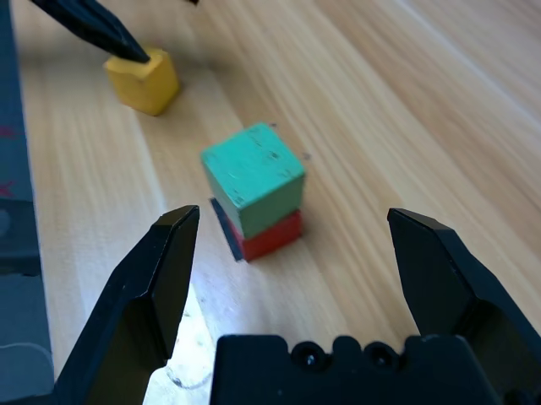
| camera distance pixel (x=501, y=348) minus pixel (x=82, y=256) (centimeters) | -15 |
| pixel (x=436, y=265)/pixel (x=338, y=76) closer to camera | pixel (x=436, y=265) |
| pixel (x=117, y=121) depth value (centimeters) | 29 |
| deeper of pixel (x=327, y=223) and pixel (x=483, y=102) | pixel (x=483, y=102) |
